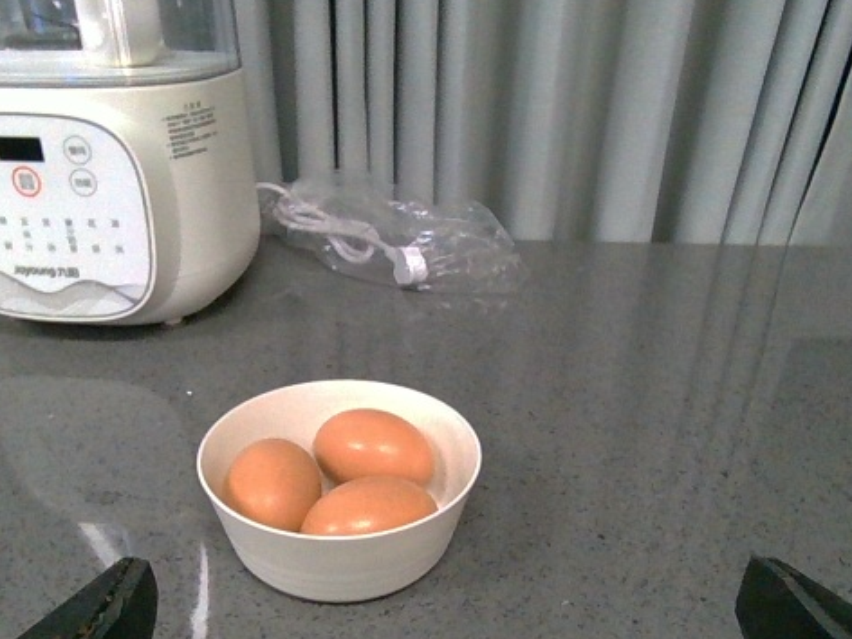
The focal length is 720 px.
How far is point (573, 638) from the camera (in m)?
0.277
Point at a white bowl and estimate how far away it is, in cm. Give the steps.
Position in the image: (367, 565)
Edge pixels: (206, 490), (468, 490)
Span in pixels = 468 - 206 = 262 px
True span ≈ 10.9 cm
Depth = focal length · true span / span in pixels = 720 · 10.9 / 262 = 30.0 cm
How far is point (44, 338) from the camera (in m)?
0.517
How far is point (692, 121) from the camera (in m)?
0.679
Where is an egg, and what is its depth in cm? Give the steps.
Position in the image: (271, 488)
Edge pixels: (234, 462), (313, 501)
Span in pixels = √((313 - 234)² + (501 - 462)²) = 88 px
True span ≈ 3.9 cm
Depth = focal length · true span / span in pixels = 720 · 3.9 / 88 = 31.9 cm
